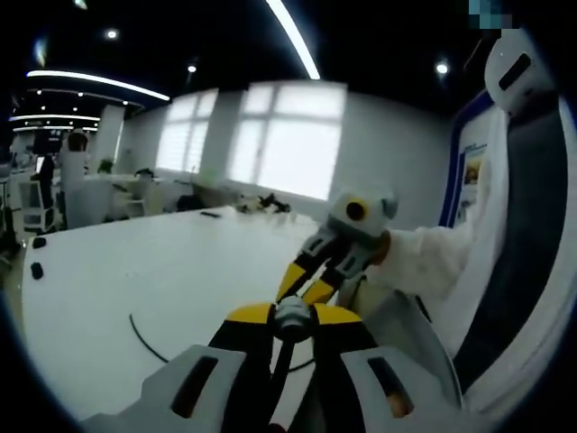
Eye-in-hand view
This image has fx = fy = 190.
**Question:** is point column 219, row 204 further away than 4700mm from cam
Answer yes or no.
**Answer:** no

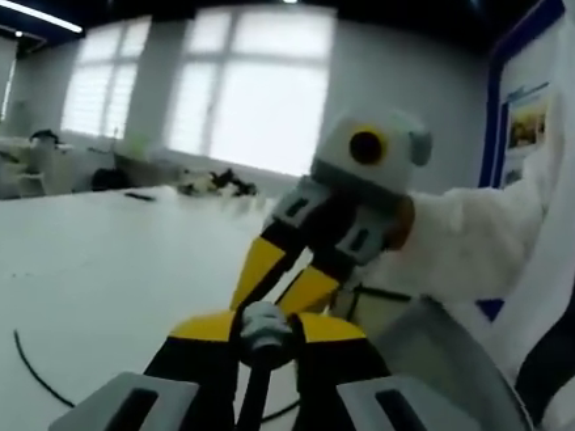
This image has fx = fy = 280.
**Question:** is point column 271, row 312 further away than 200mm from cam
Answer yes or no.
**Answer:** no

